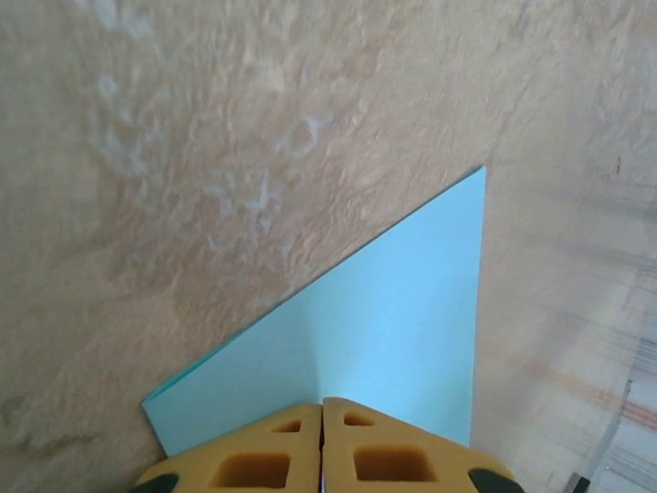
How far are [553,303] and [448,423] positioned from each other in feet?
0.31

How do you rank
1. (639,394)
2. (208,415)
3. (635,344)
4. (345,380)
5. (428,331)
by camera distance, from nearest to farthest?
(208,415) → (345,380) → (428,331) → (635,344) → (639,394)

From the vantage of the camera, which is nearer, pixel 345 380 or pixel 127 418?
pixel 127 418

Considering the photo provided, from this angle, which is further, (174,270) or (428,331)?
(428,331)

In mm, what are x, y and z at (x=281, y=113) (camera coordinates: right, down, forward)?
(-7, -20, 67)

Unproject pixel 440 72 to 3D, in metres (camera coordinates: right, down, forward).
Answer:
(0.023, -0.036, 0.095)

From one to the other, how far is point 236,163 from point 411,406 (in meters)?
0.09

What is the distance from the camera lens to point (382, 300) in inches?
3.95

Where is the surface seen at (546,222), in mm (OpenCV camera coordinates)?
(83, -9, 173)

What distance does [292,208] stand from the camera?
74 millimetres

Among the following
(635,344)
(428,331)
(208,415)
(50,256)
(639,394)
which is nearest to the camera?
(50,256)

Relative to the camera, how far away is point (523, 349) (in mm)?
197

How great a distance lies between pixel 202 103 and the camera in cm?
5.8

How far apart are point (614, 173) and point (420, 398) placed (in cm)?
17.8

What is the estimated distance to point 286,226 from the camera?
7.4cm

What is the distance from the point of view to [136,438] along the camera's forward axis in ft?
0.21

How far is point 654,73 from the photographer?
0.23 m

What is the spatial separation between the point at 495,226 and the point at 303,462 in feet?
0.32

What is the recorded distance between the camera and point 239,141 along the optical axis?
0.06 meters

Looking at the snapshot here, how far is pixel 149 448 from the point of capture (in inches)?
2.58

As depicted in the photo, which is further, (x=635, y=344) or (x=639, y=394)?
(x=639, y=394)

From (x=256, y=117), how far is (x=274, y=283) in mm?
27

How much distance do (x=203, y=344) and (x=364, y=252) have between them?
38 mm
